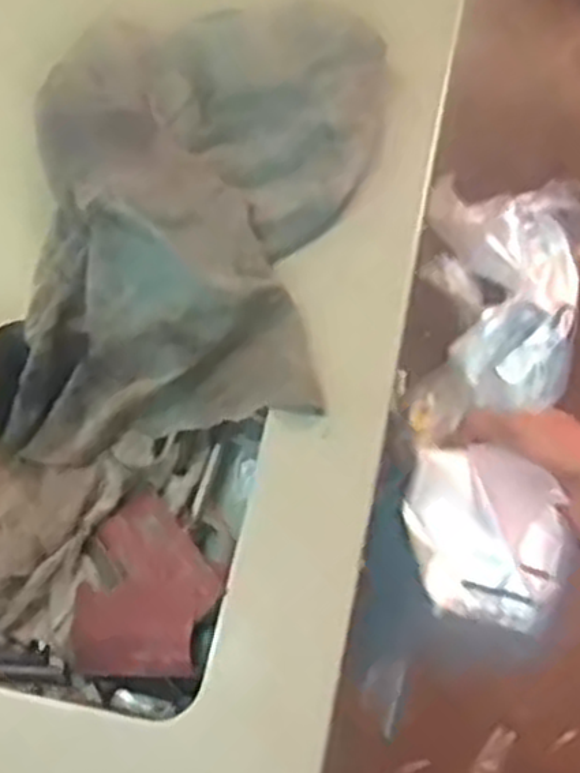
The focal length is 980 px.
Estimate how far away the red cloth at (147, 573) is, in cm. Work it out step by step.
Endpoints: (147, 491), (147, 678)
Actual span ≈ 9.5 cm
Span in pixels = 678 - 491 = 187 px
Depth = focal length · actual span / span in pixels = 980 · 9.5 / 187 = 49.8 cm
